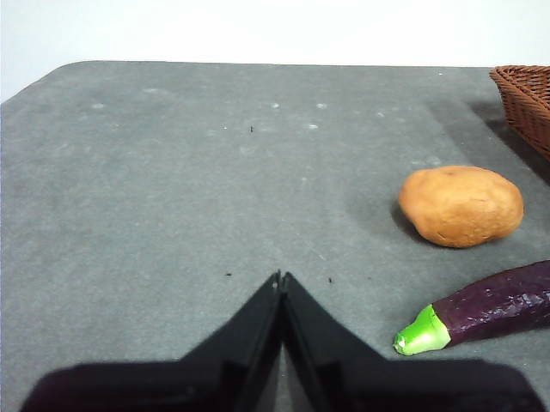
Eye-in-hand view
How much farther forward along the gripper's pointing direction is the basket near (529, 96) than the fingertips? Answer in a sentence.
The approach depth from the fingertips to the basket near (529, 96) is about 31.3 centimetres.
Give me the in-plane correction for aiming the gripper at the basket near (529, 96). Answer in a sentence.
Lining the jaws up with the basket near (529, 96) requires a translation of 26.2 centimetres to the right and 3.6 centimetres up.
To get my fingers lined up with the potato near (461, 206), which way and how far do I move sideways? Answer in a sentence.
The arm's lateral step to align the jaws with the potato near (461, 206) is 12.7 centimetres to the right.
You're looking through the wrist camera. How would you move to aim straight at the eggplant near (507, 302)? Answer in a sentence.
The horizontal and vertical correction to target the eggplant near (507, 302) is 12.7 centimetres to the right and 5.6 centimetres down.
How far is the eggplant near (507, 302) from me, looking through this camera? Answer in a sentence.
The eggplant near (507, 302) appears at a camera distance of 22.0 centimetres.
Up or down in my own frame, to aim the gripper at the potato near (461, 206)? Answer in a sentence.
In the gripper frame, pointing straight at the potato near (461, 206) requires the gripper to move down.
